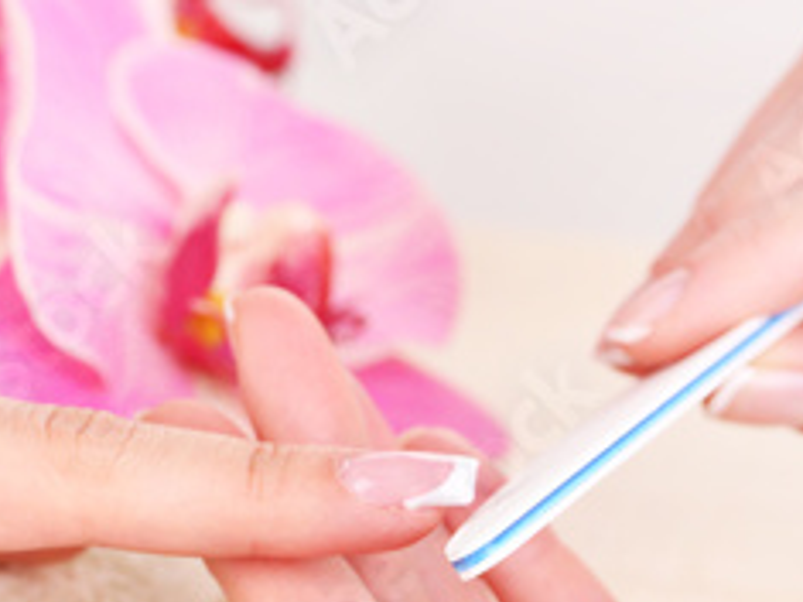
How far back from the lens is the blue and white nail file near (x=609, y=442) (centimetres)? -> roughly 33.5 cm
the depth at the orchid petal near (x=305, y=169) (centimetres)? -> roughly 45.5 cm
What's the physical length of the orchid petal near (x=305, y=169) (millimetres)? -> roughly 63 mm
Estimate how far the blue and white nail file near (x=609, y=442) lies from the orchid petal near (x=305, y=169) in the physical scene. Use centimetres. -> roughly 13.5 cm
